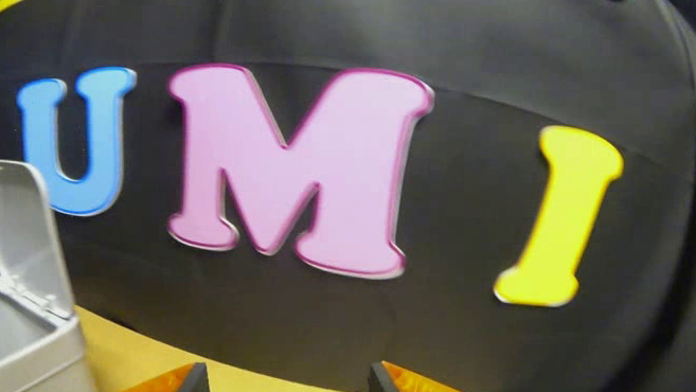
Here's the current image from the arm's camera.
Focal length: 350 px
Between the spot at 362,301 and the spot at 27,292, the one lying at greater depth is the spot at 362,301.
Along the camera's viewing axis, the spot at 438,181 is 43.2 centimetres out.
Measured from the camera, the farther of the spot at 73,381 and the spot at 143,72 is the spot at 143,72.
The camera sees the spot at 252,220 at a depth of 45.7 centimetres.
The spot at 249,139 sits 43.1 centimetres from the camera.
